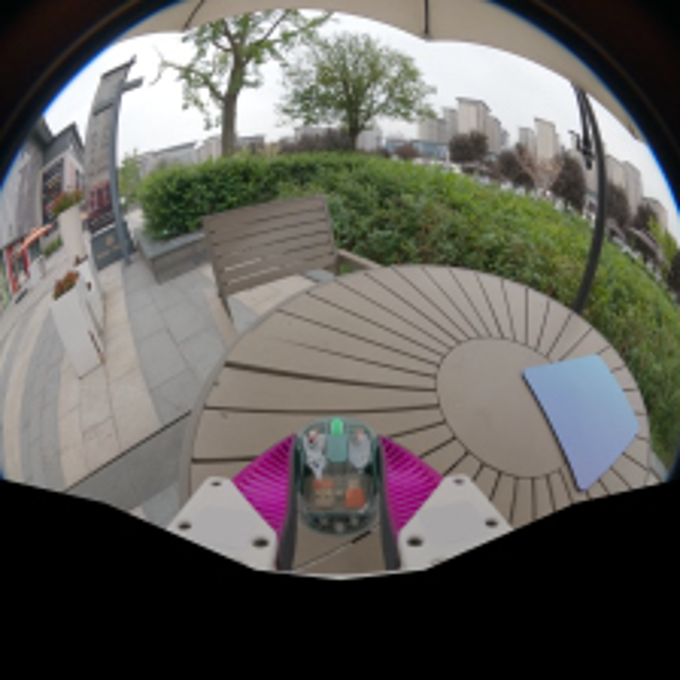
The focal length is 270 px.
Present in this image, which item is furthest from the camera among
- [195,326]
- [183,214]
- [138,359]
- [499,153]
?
[499,153]

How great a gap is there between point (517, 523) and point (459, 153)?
6714mm

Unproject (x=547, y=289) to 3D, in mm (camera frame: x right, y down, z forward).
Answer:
(1219, -289, 1179)

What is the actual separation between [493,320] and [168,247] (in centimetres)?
299.7

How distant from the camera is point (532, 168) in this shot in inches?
135.20

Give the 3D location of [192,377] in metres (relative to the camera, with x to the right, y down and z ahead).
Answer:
(-0.853, 0.224, 1.356)

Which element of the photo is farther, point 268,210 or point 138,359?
point 138,359

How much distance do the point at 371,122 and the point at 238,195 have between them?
175.26 inches

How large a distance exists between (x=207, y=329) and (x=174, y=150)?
4802 millimetres

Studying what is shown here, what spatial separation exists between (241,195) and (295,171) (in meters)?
0.88

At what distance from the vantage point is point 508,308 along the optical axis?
18.17 inches

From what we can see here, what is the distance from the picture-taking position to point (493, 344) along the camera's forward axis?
369 millimetres

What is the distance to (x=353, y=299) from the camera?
1.544ft

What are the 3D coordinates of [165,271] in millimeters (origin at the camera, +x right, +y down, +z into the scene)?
(-1880, -724, 2333)

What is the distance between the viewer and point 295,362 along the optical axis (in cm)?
33.9

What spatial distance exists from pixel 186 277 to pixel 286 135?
462.7 cm

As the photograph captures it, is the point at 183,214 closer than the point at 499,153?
Yes

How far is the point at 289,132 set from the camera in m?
4.62

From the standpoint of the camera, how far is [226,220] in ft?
2.57

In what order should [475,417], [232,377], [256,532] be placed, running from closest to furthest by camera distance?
[256,532] < [475,417] < [232,377]

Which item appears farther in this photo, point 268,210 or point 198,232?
point 198,232

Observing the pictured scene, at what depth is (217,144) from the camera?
3.79 meters

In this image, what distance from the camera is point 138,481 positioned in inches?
31.83
